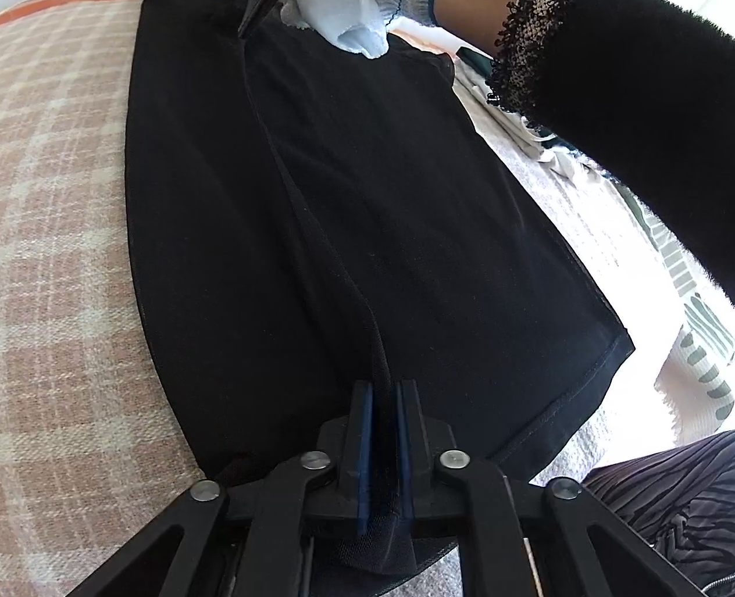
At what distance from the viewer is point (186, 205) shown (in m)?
0.14

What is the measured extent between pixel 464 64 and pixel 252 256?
0.46 metres

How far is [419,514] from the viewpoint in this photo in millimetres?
61

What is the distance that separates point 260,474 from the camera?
10.1 centimetres

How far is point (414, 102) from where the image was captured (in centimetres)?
28.4

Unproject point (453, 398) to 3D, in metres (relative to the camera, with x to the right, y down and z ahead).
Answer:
(0.038, 0.044, 0.151)

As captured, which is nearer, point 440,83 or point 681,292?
point 440,83

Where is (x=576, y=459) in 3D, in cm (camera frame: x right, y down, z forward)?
(12.3, 9.6, 17.0)

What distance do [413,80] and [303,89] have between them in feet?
0.49

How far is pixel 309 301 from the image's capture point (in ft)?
0.46

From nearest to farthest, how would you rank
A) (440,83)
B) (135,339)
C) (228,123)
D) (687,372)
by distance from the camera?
(135,339) → (228,123) → (440,83) → (687,372)

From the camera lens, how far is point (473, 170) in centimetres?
26.3

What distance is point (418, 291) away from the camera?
0.17 meters

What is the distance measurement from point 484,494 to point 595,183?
1.729ft

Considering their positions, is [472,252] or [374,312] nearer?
[374,312]

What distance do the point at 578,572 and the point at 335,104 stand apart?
0.883ft

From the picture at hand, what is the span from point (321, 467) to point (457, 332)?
0.11 metres

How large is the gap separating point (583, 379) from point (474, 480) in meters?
0.18

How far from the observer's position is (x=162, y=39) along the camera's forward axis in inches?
7.38

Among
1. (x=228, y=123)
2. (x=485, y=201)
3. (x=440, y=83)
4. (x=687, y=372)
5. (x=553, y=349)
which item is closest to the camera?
(x=228, y=123)

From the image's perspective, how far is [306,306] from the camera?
0.462 feet

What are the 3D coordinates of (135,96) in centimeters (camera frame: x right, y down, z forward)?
(-13.9, -11.9, 15.4)

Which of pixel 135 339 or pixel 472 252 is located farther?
pixel 472 252
